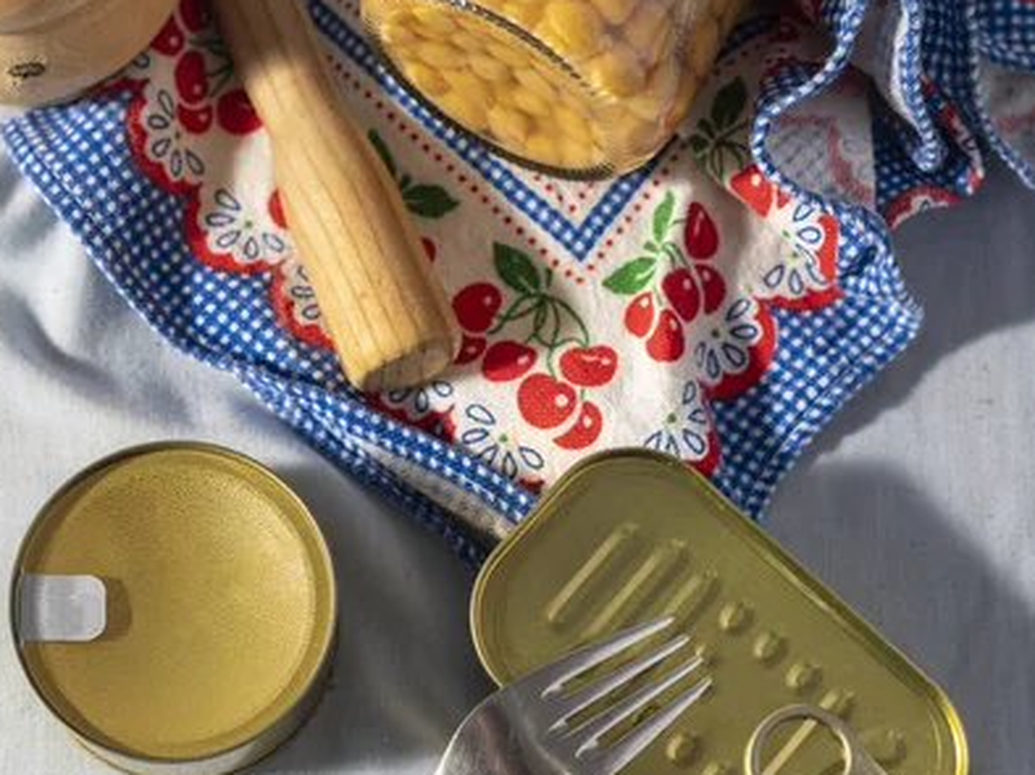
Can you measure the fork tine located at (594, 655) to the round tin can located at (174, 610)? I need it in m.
0.087
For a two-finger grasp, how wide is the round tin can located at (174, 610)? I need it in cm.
6.6
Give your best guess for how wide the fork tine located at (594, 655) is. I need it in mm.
4
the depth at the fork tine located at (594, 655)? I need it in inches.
19.9
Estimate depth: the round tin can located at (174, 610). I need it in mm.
512
